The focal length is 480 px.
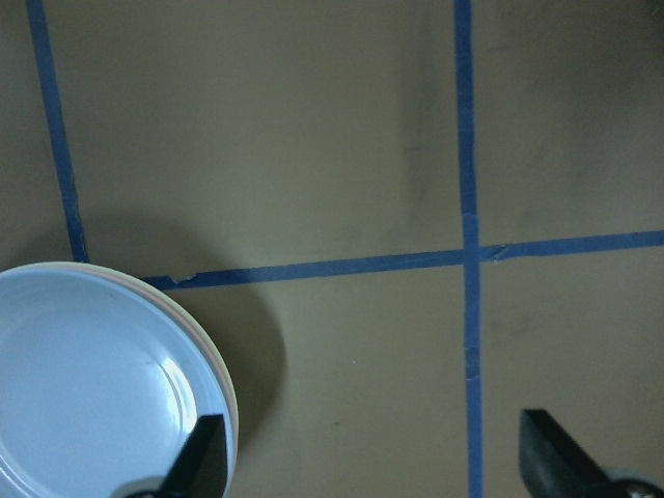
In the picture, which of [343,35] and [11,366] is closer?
[343,35]

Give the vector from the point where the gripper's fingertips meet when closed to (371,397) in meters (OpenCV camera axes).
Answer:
(0.014, 0.042, 0.163)

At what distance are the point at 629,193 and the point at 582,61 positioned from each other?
85 millimetres

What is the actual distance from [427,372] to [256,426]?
0.398 feet

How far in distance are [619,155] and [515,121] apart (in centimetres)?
6.8

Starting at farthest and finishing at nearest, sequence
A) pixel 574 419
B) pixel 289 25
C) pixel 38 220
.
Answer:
1. pixel 574 419
2. pixel 38 220
3. pixel 289 25

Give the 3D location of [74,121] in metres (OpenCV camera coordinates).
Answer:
(-0.156, -0.076, 0.289)

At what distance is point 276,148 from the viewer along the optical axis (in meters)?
0.292

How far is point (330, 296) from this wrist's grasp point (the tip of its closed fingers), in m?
0.153

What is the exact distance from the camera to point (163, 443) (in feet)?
1.062

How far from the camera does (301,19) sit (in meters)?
0.276

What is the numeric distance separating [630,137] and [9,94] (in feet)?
1.221

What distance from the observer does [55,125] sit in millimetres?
290

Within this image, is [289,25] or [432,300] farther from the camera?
[432,300]

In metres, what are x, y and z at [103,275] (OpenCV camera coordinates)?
(-0.133, 0.015, 0.278)

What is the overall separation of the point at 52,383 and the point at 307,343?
0.170 metres

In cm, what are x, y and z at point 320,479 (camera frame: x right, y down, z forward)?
(-1.0, 16.1, 33.6)

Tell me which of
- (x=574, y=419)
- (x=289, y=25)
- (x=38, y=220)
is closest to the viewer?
(x=289, y=25)

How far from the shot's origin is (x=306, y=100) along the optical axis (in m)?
0.286

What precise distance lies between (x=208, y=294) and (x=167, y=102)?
0.120 metres

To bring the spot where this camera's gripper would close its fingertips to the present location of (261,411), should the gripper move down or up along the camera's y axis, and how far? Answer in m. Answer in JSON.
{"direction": "down", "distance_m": 0.052}

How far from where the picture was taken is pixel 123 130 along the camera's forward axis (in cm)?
29.0

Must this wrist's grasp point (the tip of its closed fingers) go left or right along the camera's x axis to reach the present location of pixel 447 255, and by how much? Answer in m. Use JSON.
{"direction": "right", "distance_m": 0.060}

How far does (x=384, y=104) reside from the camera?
28.6cm

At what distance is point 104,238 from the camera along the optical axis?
11.94 inches

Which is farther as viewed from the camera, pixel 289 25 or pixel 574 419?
pixel 574 419

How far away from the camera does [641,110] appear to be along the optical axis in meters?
0.285
